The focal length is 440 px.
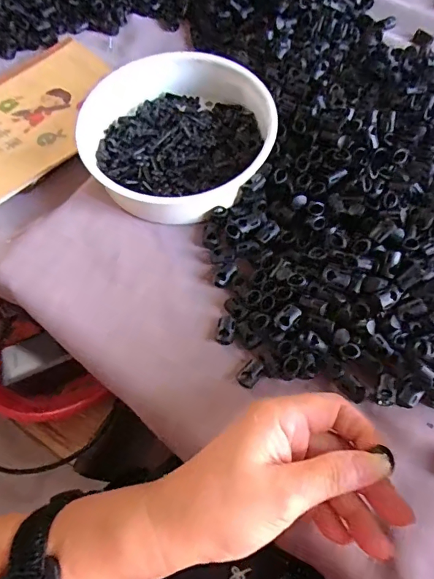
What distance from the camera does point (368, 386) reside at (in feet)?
0.995

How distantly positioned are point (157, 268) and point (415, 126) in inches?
9.77

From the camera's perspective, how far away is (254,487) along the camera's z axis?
0.703 ft

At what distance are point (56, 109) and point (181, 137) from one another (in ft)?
0.481

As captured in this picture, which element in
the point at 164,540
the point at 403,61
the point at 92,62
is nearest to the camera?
the point at 164,540

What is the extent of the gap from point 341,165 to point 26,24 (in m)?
0.398

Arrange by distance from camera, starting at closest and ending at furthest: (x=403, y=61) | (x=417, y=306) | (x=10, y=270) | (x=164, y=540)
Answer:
1. (x=164, y=540)
2. (x=417, y=306)
3. (x=10, y=270)
4. (x=403, y=61)

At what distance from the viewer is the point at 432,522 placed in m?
0.275

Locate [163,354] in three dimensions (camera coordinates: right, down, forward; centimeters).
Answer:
(-3.9, 4.7, 32.3)

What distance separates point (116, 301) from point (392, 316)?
8.01 inches

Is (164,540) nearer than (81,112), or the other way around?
(164,540)

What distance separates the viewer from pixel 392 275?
0.320 meters

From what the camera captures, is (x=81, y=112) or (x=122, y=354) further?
(x=81, y=112)

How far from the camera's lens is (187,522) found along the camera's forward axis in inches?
8.36

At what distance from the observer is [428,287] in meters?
0.316

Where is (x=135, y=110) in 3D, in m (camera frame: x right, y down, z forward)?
(-0.078, -0.171, 0.421)

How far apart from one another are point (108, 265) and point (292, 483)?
8.54 inches

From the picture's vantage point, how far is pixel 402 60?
40.5 centimetres

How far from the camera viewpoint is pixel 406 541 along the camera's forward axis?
27.0 cm

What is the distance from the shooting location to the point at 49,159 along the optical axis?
1.344 feet

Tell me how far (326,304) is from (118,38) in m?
0.399

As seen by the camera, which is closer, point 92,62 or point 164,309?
point 164,309

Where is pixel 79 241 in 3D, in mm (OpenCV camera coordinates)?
(-113, -40, 362)
